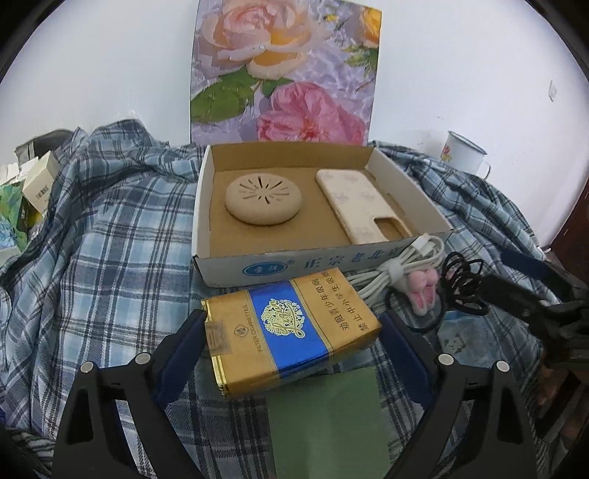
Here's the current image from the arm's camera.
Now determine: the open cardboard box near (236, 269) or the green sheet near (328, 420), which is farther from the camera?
the open cardboard box
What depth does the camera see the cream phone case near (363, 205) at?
0.238 meters
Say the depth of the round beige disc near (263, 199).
0.215 meters
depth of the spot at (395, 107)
0.370 meters
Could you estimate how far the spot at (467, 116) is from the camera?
0.383 meters
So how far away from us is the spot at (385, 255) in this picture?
0.180 meters
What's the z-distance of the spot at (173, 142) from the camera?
0.334 meters
